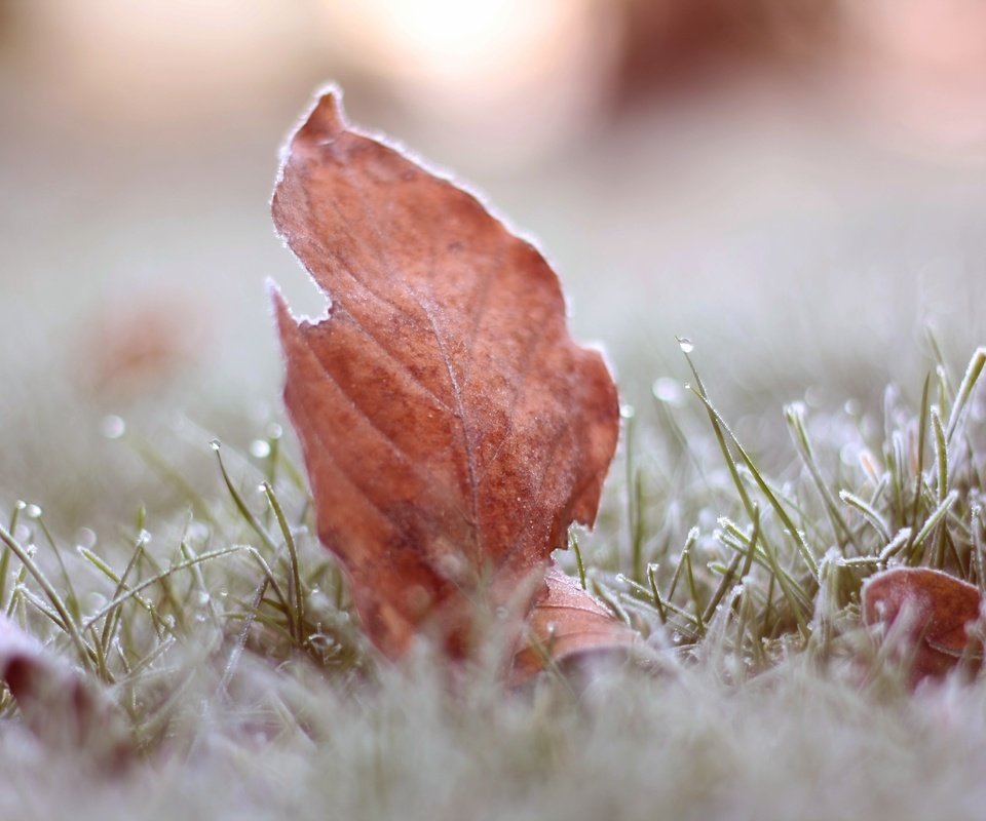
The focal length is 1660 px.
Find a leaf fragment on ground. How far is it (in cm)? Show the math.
Location: (432, 387)
Edges: (334, 91), (465, 654)
Apparent span = sqrt((465 - 334)^2 + (654 - 91)^2) = 578 px
True span ≈ 7.3 cm
Depth = focal length * true span / apparent span = 1660 * 7.3 / 578 = 21.0 cm
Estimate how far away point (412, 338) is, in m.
0.21
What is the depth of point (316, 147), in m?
0.21
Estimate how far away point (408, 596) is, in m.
0.20
